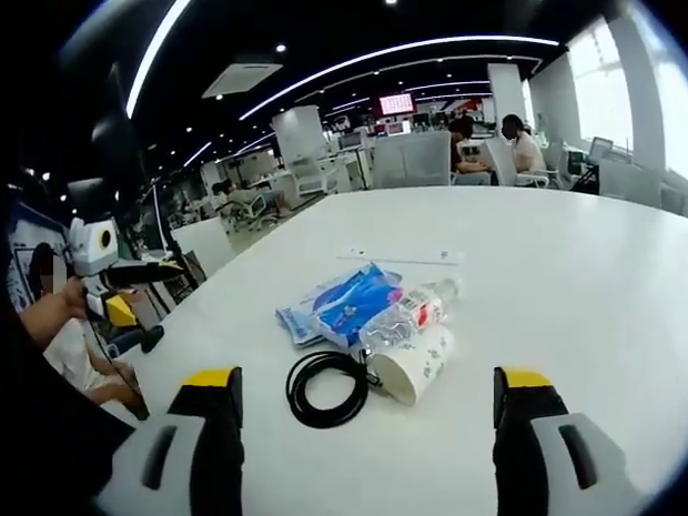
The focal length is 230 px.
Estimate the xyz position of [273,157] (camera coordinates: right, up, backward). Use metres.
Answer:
(-1.844, 2.598, -5.479)

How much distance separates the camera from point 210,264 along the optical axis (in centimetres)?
204.3

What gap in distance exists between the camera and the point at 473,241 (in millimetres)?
503

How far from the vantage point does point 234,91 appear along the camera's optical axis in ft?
9.582

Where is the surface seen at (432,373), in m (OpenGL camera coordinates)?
(0.094, -0.125, -0.220)

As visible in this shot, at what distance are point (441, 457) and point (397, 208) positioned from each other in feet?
2.581

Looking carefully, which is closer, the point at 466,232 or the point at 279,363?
the point at 279,363

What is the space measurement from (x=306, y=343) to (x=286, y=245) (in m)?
0.478

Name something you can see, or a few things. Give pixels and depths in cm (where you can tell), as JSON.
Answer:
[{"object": "black cable", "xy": [326, 388]}, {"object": "white worktop", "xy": [566, 284]}, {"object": "paper cup", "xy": [416, 366], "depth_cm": 21.5}, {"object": "bottle", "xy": [410, 312], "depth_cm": 29.5}]

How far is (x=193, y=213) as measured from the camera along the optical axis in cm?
442.5

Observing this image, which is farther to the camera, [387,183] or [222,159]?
[222,159]

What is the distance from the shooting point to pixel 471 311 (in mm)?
329

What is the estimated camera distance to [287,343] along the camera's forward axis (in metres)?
0.384

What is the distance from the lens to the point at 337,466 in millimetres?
184

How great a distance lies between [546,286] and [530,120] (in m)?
5.580

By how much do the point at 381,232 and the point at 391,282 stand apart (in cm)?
30.8

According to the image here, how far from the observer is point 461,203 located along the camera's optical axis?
73.9 cm

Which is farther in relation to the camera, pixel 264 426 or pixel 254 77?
pixel 254 77
